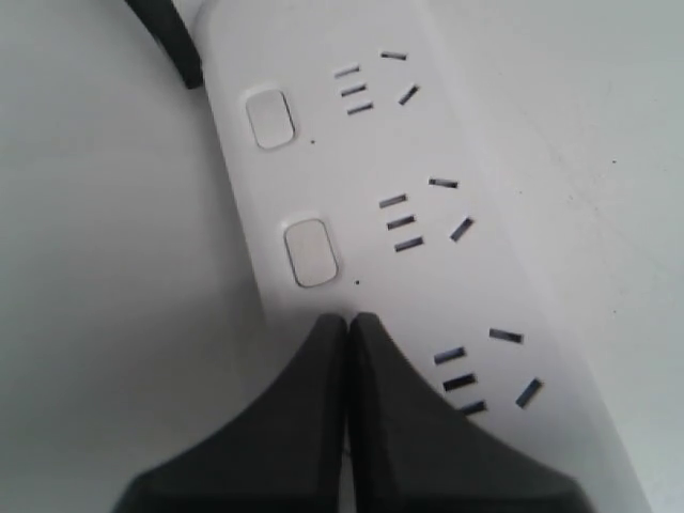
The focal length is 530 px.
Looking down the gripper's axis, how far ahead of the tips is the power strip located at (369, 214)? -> It's 2.6 centimetres.
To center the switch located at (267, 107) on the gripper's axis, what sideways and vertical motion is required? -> Shift it 2.1 centimetres to the left and 5.6 centimetres up.
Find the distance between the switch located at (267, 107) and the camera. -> The depth is 14.5 centimetres.
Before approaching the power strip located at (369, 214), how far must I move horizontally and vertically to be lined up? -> Needs 0.6 centimetres to the right and 3.2 centimetres up to point at the power strip located at (369, 214).
